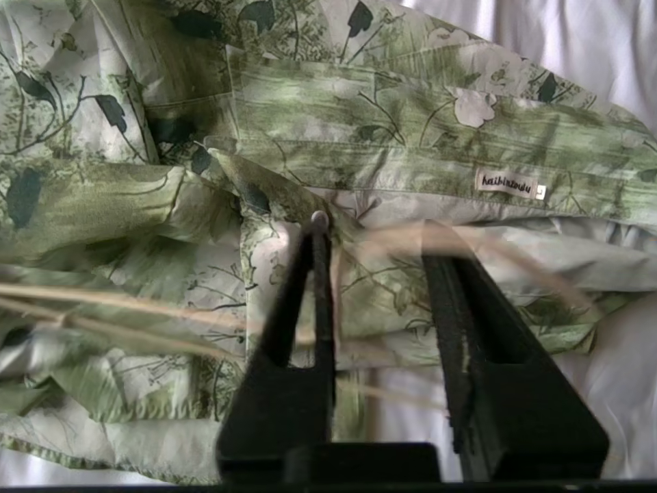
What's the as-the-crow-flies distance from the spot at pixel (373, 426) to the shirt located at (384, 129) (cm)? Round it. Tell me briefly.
It's about 21 centimeters.
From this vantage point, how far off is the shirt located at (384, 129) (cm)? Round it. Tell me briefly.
About 30 centimeters.
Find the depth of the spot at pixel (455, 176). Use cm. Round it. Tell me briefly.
The camera is 30 centimeters from the spot at pixel (455, 176).
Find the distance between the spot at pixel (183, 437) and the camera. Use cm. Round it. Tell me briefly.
Roughly 30 centimeters.
